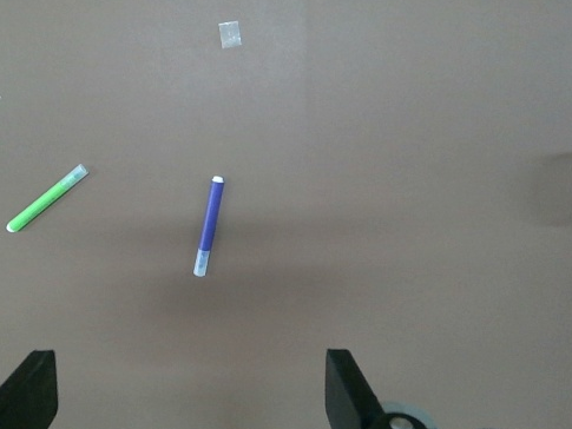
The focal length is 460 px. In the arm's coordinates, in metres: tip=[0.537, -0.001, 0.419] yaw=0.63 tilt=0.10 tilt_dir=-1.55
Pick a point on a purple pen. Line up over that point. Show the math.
Purple pen: pixel (215, 193)
Where the gripper would land: (232, 178)
Error right in the image ≈ -0.022 m
Error up in the image ≈ -0.017 m
Image right, in the arm's axes = (cos(yaw), sin(yaw)) = (cos(0.63), sin(0.63)) = (0.808, 0.589)
Image up, in the arm's axes = (-sin(yaw), cos(yaw)) = (-0.589, 0.808)
Move = error right × image right + error up × image up = -0.022 × (0.808, 0.589) + (-0.017) × (-0.589, 0.808) = (-0.008, -0.027) m
Goal = tip + move = (0.537, -0.001) + (-0.008, -0.027) = (0.529, -0.028) m
Length of the move = √((-0.008)² + (-0.027)²) = 0.028 m
Already lined up (within 0.02 m)? 0.028 ≥ 0.02, so no
